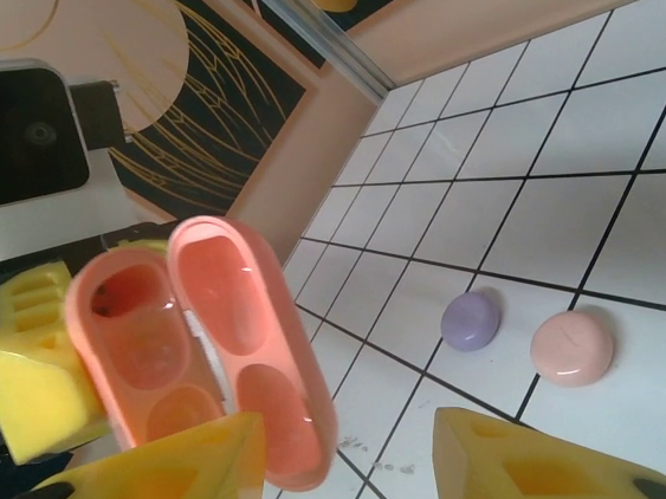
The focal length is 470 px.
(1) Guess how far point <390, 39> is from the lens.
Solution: 75.2 centimeters.
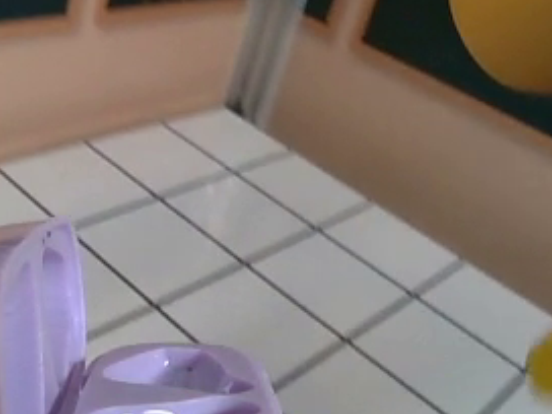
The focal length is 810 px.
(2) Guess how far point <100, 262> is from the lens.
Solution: 58.4 centimeters.
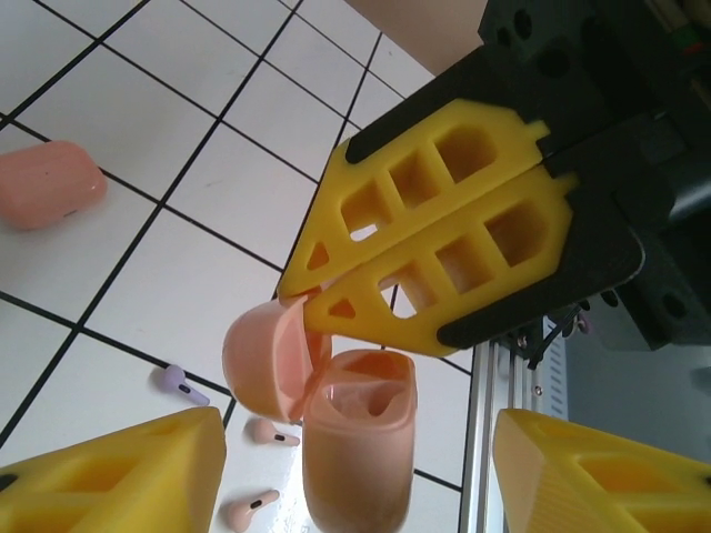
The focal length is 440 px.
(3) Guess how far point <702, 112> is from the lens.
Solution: 7.6 centimeters.
